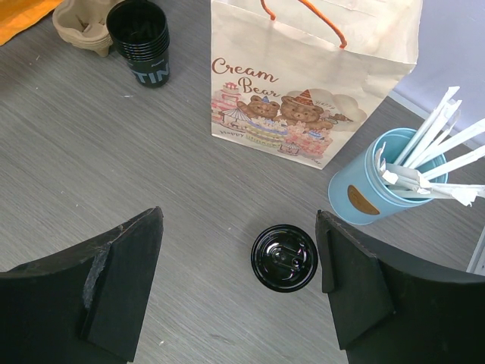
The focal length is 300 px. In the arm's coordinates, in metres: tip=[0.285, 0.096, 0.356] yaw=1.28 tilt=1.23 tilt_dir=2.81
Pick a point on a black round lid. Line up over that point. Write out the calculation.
Black round lid: at (283, 254)
Going straight down, the gripper lands at: (219, 268)
Offset right in the image ≈ 0.087 m
Offset up in the image ≈ 0.014 m
Image right, in the arm's axes = (cos(yaw), sin(yaw)) = (cos(1.28), sin(1.28)) = (0.287, 0.958)
Image up, in the arm's axes = (-sin(yaw), cos(yaw)) = (-0.958, 0.287)
Move = offset right * image right + offset up * image up = 0.087 * (0.287, 0.958) + 0.014 * (-0.958, 0.287) = (0.012, 0.087) m
Target = tip + move = (0.285, 0.096) + (0.012, 0.087) = (0.297, 0.183) m
Distance to move = sqrt(0.012^2 + 0.087^2) = 0.088 m
Lined up already (within 0.02 m)? 0.088 >= 0.02, so no
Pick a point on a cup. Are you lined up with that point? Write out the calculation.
Cup: at (361, 199)
Going straight down, the gripper lands at: (219, 268)
Offset right in the image ≈ 0.197 m
Offset up in the image ≈ 0.090 m
Image right, in the arm's axes = (cos(yaw), sin(yaw)) = (cos(1.28), sin(1.28)) = (0.287, 0.958)
Image up, in the arm's axes = (-sin(yaw), cos(yaw)) = (-0.958, 0.287)
Move = offset right * image right + offset up * image up = 0.197 * (0.287, 0.958) + 0.090 * (-0.958, 0.287) = (-0.030, 0.215) m
Target = tip + move = (0.285, 0.096) + (-0.030, 0.215) = (0.255, 0.311) m
Distance to move = sqrt((-0.030)^2 + 0.215^2) = 0.217 m
Lined up (within 0.02 m)? 0.217 >= 0.02, so no
